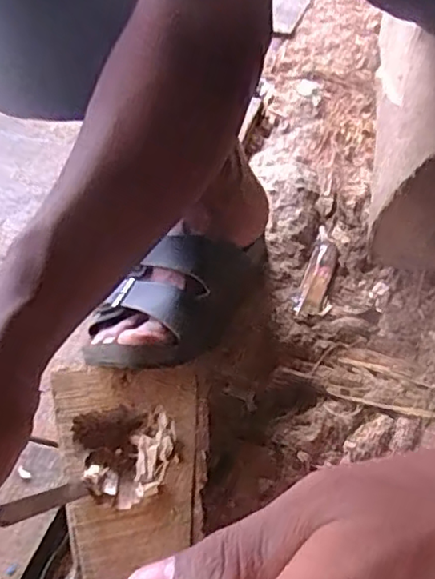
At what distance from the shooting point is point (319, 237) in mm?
651

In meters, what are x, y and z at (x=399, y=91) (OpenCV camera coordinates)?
(0.186, -0.197, 0.618)

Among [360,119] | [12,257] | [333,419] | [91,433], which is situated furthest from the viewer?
[360,119]

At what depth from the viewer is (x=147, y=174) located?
349mm

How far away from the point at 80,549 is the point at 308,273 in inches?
13.63

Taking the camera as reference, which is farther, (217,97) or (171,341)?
(171,341)

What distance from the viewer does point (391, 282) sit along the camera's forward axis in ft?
1.997

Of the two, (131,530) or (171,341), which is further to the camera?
(171,341)

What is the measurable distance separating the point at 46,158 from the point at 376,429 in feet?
1.631

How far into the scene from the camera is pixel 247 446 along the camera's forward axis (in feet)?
1.613

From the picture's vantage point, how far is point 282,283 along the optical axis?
1.979ft

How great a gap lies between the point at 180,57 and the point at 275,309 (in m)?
0.270

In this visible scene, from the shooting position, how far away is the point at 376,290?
0.613m

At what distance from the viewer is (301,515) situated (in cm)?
14.2

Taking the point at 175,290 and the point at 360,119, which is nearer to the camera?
the point at 175,290

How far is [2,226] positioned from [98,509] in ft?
1.224

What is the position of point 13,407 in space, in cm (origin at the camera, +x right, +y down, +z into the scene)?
(-9.2, 5.6, 28.9)

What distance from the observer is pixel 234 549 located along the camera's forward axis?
14.9 cm

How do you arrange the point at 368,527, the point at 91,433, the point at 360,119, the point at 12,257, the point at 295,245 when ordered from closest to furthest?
the point at 368,527 < the point at 12,257 < the point at 91,433 < the point at 295,245 < the point at 360,119

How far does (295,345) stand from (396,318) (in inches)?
4.33

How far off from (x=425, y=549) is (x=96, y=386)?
36.1 cm

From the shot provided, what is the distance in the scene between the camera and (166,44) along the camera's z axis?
14.42 inches

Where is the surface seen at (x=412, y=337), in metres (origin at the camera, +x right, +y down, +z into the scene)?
(0.191, 0.047, 0.564)
